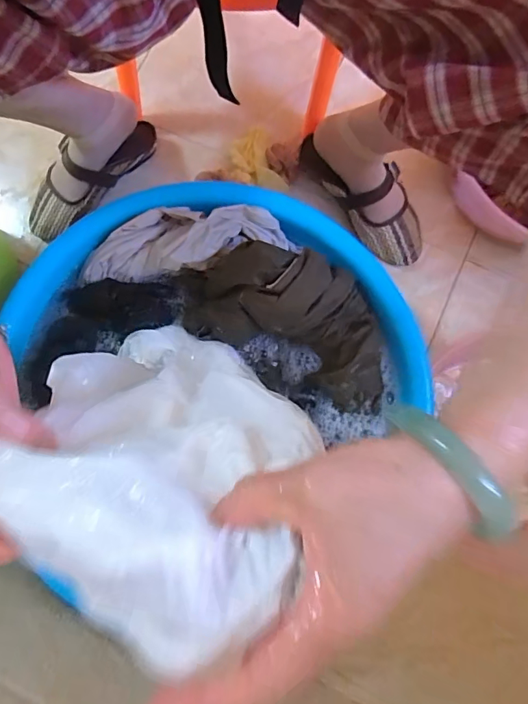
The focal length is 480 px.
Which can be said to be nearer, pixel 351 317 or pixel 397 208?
pixel 351 317

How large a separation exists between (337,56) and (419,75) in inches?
10.91

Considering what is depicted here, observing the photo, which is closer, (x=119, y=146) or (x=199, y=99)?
(x=119, y=146)

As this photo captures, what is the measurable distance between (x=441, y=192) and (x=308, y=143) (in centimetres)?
22.9

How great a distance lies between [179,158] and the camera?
74.1 centimetres

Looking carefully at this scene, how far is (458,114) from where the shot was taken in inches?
15.44

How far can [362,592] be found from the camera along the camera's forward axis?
0.204 m

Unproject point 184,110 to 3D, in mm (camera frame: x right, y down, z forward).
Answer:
(-132, -397, 734)

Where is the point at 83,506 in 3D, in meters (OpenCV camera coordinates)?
(-0.090, 0.075, 0.235)

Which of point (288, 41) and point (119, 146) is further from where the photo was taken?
point (288, 41)

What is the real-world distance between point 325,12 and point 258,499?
49.0cm

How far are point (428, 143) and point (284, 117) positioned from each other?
32.2cm

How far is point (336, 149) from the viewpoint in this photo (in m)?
0.685

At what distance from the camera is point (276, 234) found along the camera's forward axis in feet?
1.869

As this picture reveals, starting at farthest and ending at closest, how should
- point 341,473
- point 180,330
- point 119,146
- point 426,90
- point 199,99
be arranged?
1. point 199,99
2. point 119,146
3. point 180,330
4. point 426,90
5. point 341,473

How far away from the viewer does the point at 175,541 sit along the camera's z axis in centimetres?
21.8

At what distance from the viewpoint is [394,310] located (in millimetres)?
572

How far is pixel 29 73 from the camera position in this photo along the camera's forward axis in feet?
1.261

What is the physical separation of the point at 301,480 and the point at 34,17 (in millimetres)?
414

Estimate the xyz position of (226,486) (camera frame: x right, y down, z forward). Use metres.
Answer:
(-0.021, 0.068, 0.254)

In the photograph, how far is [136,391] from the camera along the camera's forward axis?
0.363 m

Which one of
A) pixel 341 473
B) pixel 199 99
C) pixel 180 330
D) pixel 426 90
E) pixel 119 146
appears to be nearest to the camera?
pixel 341 473

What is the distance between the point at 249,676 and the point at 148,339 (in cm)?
38.9
